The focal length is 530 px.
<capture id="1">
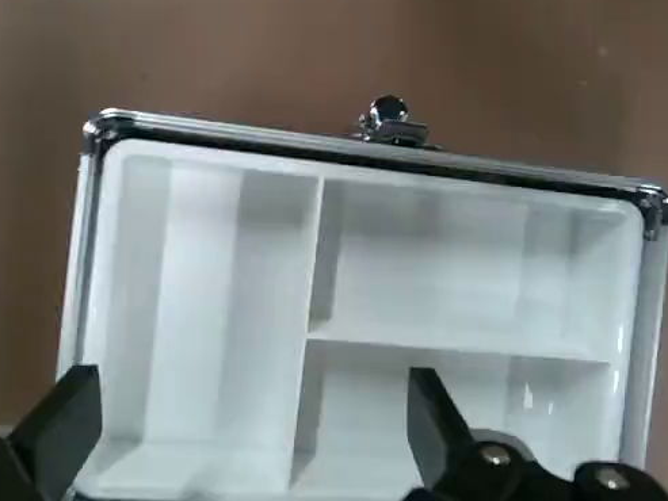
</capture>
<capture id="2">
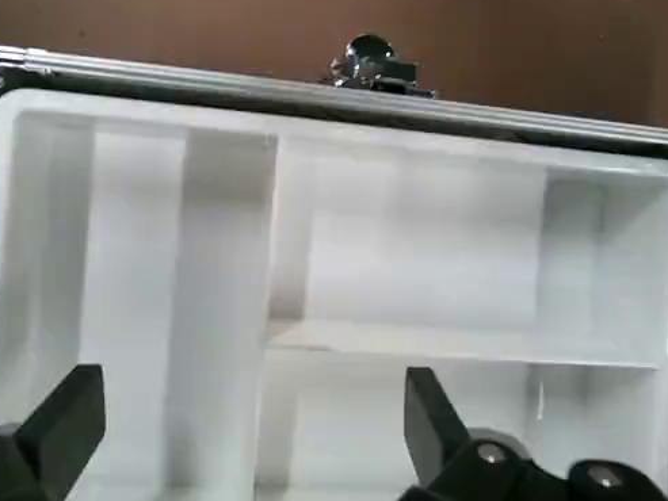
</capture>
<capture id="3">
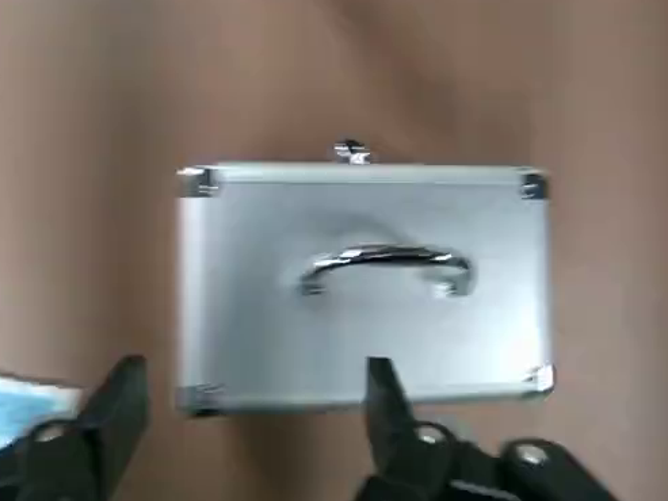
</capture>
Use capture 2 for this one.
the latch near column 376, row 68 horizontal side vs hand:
right
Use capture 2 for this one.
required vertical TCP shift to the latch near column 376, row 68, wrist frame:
up by 9.2 centimetres
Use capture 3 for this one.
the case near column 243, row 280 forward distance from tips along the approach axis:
16.6 centimetres
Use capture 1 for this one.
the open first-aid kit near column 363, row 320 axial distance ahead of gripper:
9.2 centimetres
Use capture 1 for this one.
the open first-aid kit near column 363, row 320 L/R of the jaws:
right
